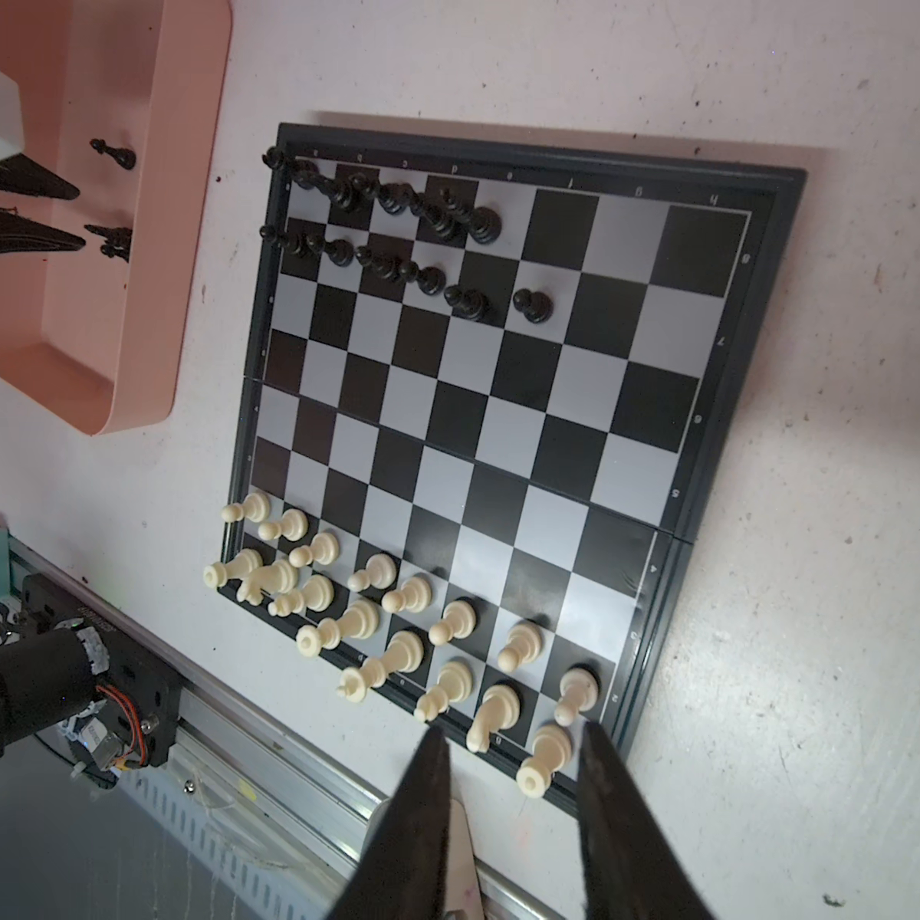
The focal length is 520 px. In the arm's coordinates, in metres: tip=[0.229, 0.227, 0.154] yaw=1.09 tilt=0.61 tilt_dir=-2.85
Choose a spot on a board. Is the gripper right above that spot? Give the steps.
Board: pixel (501, 448)
Going straight down, the gripper lands at: (638, 581)
Gap right in the picture ≈ -0.059 m
Gap up in the picture ≈ 0.049 m
Picture right, in the arm's axes = (cos(yaw), sin(yaw)) = (cos(1.09), sin(1.09)) = (0.462, 0.887)
Picture up, in the arm's axes = (-sin(yaw), cos(yaw)) = (-0.887, 0.462)
Move = gap right × picture right + gap up × picture up = -0.059 × (0.462, 0.887) + 0.049 × (-0.887, 0.462) = (-0.071, -0.030) m
Target = tip + move = (0.229, 0.227) + (-0.071, -0.030) = (0.158, 0.197) m
Length of the move = √((-0.071)² + (-0.030)²) = 0.077 m
Lined up (within 0.02 m)? 0.077 ≥ 0.02, so no
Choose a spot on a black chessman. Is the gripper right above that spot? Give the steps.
Black chessman: pixel (531, 301)
Going straight down, the gripper lands at: (638, 581)
Gap right in the picture ≈ -0.039 m
Gap up in the picture ≈ 0.104 m
Picture right, in the arm's axes = (cos(yaw), sin(yaw)) = (cos(1.09), sin(1.09)) = (0.462, 0.887)
Picture up, in the arm's axes = (-sin(yaw), cos(yaw)) = (-0.887, 0.462)
Move = gap right × picture right + gap up × picture up = -0.039 × (0.462, 0.887) + 0.104 × (-0.887, 0.462) = (-0.110, 0.013) m
Target = tip + move = (0.229, 0.227) + (-0.110, 0.013) = (0.119, 0.240) m
Length of the move = √((-0.110)² + 0.013²) = 0.111 m
Lined up (within 0.02 m)? 0.111 ≥ 0.02, so no
